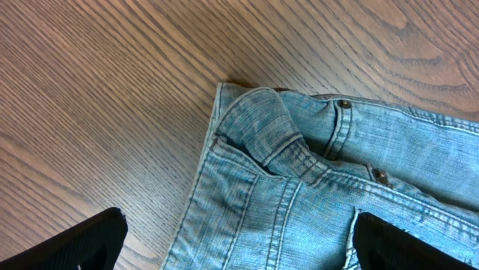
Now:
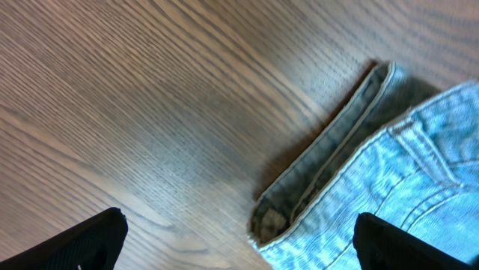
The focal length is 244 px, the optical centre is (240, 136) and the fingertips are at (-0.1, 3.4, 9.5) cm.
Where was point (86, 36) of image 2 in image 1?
[91, 72]
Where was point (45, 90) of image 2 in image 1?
[44, 118]
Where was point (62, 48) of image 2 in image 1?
[66, 81]
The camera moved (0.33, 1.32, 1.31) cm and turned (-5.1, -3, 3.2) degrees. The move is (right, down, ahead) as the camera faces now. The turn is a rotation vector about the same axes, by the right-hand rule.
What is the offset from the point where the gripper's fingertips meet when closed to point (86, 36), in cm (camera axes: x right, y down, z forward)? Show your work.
Same point in image 1: (91, 72)
Lens distortion: small
Corrected for the turn = (91, 72) rotated by (5.1, 3, -3.2) degrees = (101, 59)
Disparity in y = 59 − 36 = 23 px
Pixels from centre = 59 − 136 = -77 px
Depth = (focal length × move down − pixels from centre × move ahead) ÷ disparity = (244 × 1.32 − (-77) × 1.31) ÷ 23 = (322.08 − (-100.87)) ÷ 23 = 422.95 ÷ 23 = 18.4 cm
Right of the camera ≈ -11.8 cm
Down from the camera ≈ -7.6 cm
Offset = (right, down, depth) − fingertips = (-11.8, -7.6, 18.4) − (-0.1, 3.4, 9.5) = (-11.7, -11.0, 8.9) cm
Would closing now pinch that exact spot? no
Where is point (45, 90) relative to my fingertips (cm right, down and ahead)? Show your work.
Same point in image 1: (44, 118)
Lens distortion: small, but the parallax is too slight for a reliable depth
Depth ≈ 19.3 cm
Right of the camera ≈ -15.7 cm
Down from the camera ≈ -3.7 cm
Offset = (right, down, depth) − fingertips = (-15.7, -3.7, 19.3) − (-0.1, 3.4, 9.5) = (-15.6, -7.1, 9.8) cm
Would closing now pinch that exact spot? no
